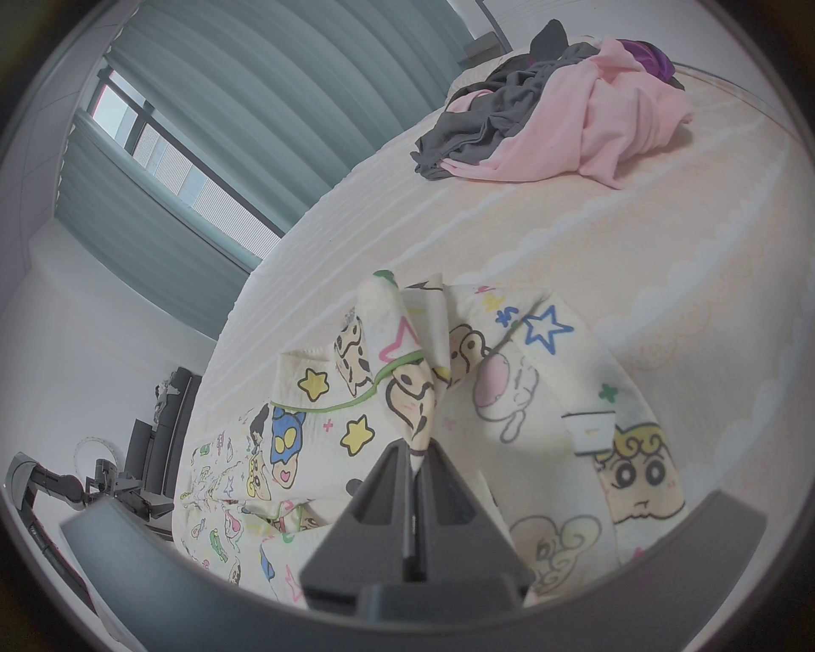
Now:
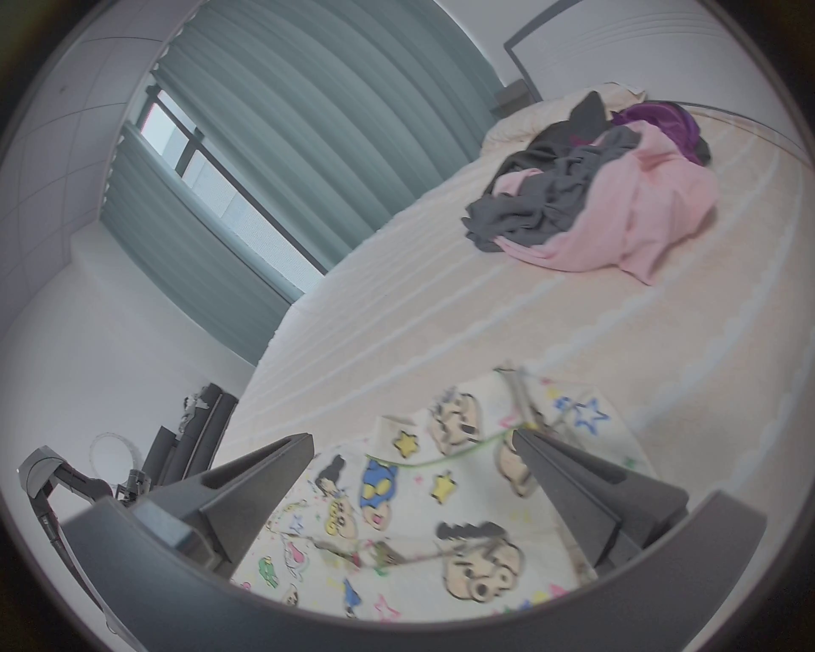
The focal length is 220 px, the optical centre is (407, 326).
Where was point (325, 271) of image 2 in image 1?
[282, 234]
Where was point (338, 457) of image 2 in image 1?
[265, 407]
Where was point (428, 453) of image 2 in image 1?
[340, 394]
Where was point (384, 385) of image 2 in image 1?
[315, 328]
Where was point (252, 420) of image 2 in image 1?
[209, 393]
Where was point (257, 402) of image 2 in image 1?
[214, 375]
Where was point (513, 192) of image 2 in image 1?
[460, 112]
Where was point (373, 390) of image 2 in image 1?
[305, 335]
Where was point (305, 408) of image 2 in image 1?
[249, 368]
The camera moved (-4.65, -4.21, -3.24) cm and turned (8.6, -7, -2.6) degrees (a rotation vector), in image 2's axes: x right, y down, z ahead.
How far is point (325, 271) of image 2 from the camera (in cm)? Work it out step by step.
Same point in image 1: (282, 234)
Lens distortion: too large to triangulate
Depth by eye ≈ 166.8 cm
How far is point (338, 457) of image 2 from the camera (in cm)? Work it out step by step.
Same point in image 1: (265, 407)
Lens distortion: too large to triangulate
Depth by eye ≈ 22.5 cm
